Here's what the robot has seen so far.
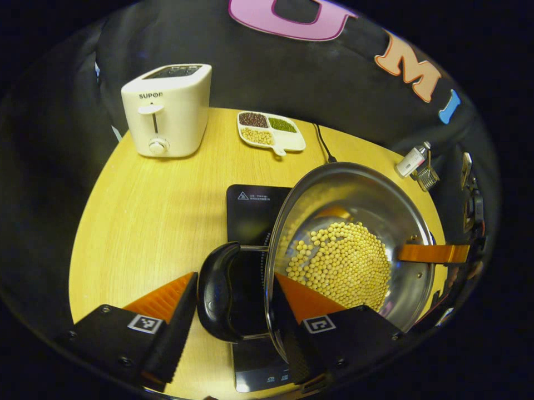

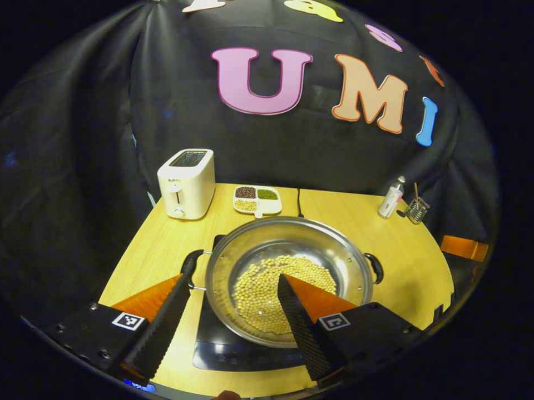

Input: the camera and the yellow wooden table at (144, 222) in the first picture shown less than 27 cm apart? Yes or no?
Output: Yes.
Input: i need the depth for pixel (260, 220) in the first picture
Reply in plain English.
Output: About 20.1 cm.
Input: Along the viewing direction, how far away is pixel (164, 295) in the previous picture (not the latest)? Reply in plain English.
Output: Approximately 8.6 cm.
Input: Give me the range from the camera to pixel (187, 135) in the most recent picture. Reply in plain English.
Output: That's 53.8 cm.
